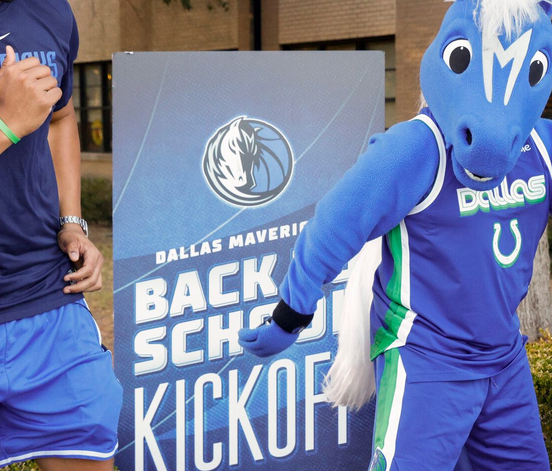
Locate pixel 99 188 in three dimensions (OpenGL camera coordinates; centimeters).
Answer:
(-325, 87, -2171)

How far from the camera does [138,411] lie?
3.90 metres

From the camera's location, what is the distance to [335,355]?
12.6 ft

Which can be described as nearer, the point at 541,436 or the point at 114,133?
the point at 541,436

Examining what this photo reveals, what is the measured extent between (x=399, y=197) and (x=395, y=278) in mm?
268

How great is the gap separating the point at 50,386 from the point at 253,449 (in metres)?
1.31

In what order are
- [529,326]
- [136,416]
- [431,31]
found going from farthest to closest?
[431,31] > [529,326] > [136,416]

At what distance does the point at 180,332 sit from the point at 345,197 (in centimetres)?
108

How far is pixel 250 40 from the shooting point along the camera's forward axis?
20992 millimetres

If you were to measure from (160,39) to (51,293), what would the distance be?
20950mm

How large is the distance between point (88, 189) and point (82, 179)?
2226 millimetres

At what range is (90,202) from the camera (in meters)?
21.7

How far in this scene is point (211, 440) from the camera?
3935 mm

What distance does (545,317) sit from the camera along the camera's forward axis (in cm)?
762

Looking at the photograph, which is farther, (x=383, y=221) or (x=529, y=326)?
(x=529, y=326)

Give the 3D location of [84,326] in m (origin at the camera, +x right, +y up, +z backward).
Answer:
(-0.47, -0.23, -2.90)

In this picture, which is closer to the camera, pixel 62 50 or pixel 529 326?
pixel 62 50

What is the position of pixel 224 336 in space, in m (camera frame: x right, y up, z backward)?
(-0.17, -0.34, -3.93)

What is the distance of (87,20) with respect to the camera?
83.9 feet

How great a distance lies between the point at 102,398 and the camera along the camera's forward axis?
2.85m

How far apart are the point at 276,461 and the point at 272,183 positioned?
95 centimetres

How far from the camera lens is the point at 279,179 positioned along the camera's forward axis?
3.97m

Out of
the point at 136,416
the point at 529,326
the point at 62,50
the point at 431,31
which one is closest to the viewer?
the point at 62,50
